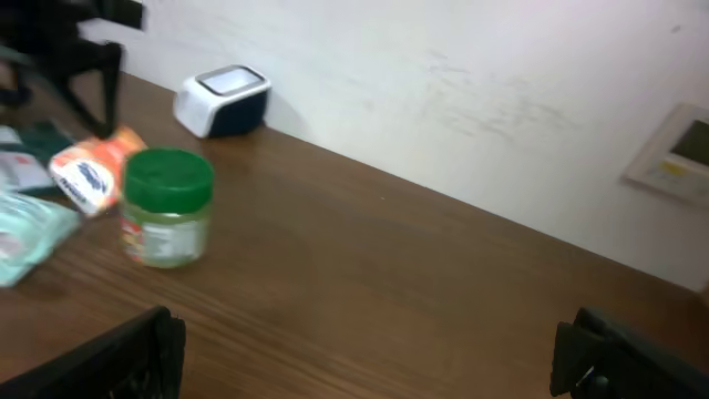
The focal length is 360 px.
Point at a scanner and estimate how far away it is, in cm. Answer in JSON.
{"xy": [224, 101], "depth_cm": 50.8}
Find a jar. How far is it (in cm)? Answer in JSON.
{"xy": [167, 205], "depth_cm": 26.9}
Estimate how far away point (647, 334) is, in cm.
46.8
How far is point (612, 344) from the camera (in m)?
0.07
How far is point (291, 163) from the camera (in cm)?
54.9
